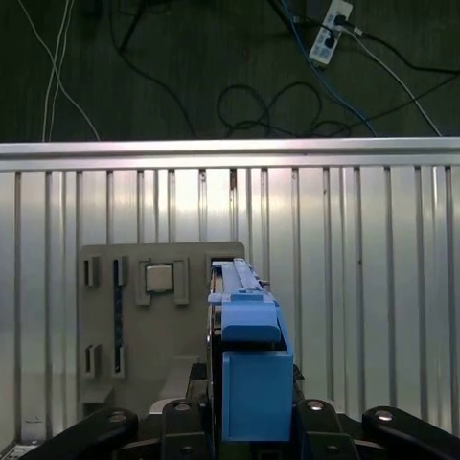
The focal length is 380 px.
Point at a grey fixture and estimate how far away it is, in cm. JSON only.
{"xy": [128, 331], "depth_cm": 47.6}
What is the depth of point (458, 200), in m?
0.490
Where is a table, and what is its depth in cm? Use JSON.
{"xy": [392, 288], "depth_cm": 48.7}
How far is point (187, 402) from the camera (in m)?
0.113
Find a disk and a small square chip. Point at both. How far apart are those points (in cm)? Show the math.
Disk: at (248, 368), depth ≈ 10.9 cm
Small square chip: at (159, 278), depth ≈ 46.9 cm
Gap in the image plane ≈ 8.2 cm
Depth gap = 46.9 - 10.9 = 36.0 cm
Distance = sqrt(gap in the image plane^2 + depth gap^2) = sqrt(8.2^2 + 36.0^2) = 36.9 cm
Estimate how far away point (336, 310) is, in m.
0.486
